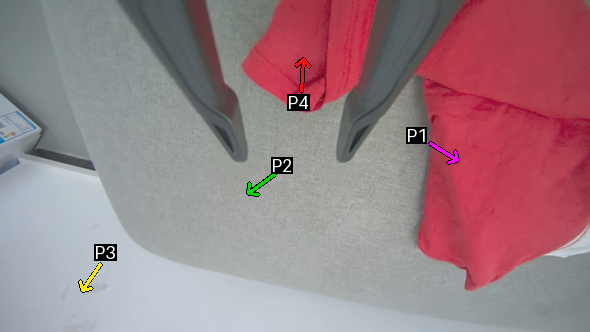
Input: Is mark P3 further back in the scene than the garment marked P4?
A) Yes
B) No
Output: A)
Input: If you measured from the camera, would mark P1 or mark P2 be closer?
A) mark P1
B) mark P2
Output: A)
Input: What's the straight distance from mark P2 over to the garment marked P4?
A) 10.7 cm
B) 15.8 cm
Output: B)
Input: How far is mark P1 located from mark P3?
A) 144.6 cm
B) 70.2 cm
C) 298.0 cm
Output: B)
